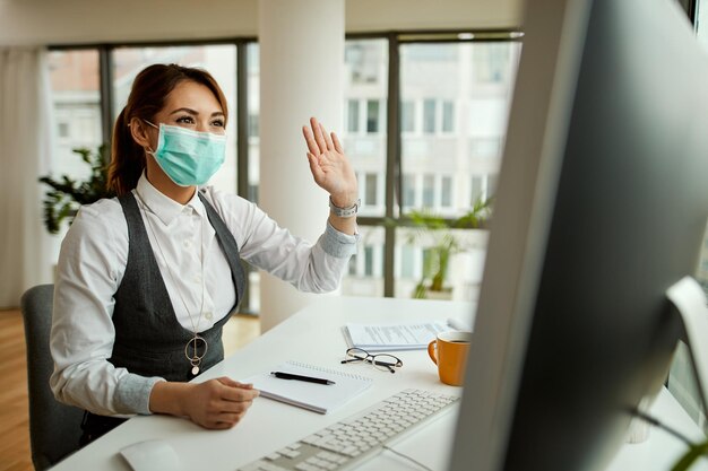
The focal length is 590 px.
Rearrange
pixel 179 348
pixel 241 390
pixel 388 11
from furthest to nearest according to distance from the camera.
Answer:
pixel 388 11, pixel 179 348, pixel 241 390

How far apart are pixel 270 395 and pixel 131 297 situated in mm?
448

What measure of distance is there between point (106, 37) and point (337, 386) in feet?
15.4

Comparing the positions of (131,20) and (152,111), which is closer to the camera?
(152,111)

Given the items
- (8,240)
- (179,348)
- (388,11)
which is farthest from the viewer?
(8,240)

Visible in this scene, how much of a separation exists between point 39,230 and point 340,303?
14.5 ft

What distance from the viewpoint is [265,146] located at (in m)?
3.64

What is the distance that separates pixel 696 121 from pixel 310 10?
3286 millimetres

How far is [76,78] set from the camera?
17.5ft

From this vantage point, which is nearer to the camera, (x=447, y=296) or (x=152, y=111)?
(x=152, y=111)

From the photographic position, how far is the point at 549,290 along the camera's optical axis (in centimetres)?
33

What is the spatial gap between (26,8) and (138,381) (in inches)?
198

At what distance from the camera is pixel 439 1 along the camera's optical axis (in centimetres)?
414

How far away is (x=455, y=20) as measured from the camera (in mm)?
4184

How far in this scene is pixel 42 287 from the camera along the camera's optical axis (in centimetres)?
135

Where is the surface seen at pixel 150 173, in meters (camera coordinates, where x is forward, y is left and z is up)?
(1.56, 0.54, 0.17)

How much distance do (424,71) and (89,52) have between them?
300cm

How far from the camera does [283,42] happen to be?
11.5 ft

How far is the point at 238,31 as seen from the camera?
181 inches

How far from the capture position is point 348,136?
4.70m

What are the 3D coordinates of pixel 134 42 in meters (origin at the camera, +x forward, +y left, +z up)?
(5.04, 1.89, 1.66)

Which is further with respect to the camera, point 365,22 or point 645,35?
point 365,22

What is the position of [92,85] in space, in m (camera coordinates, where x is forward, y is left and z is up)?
(5.29, 2.36, 1.35)
